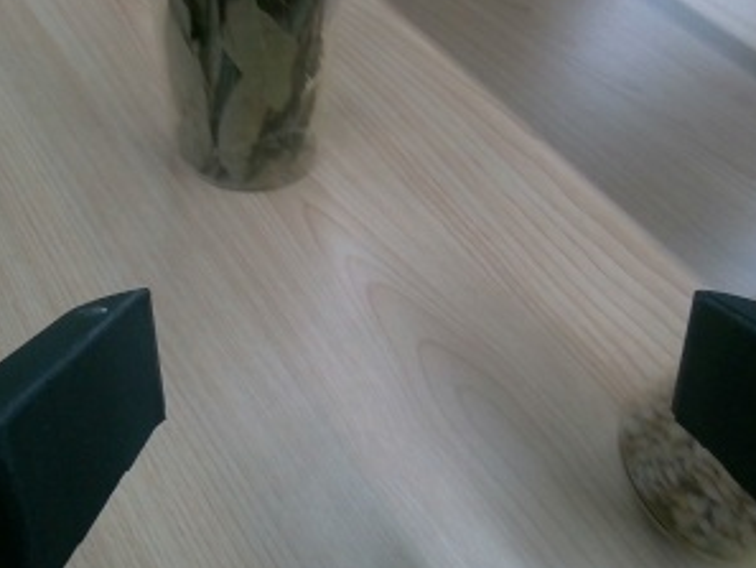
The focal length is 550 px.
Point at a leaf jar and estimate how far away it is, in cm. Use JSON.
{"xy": [245, 75], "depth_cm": 20.4}
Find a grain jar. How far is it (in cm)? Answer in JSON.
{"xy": [683, 480], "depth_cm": 16.5}
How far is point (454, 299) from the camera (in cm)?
22.2
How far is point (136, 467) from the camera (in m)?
0.167
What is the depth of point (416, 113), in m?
0.286
